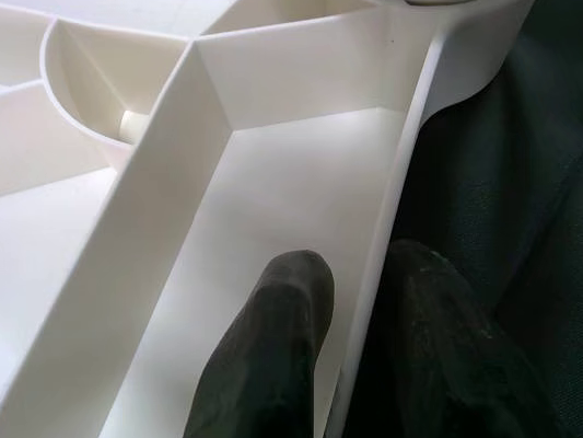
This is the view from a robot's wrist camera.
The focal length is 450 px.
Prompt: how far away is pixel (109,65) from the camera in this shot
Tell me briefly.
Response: Around 15.0cm.

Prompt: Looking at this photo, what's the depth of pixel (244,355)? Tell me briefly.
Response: I'd say 6.3cm.

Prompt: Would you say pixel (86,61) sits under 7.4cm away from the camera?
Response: No.

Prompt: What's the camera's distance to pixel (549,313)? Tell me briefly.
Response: The camera is 9.9cm from pixel (549,313).

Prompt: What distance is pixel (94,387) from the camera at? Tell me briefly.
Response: 11.2cm.

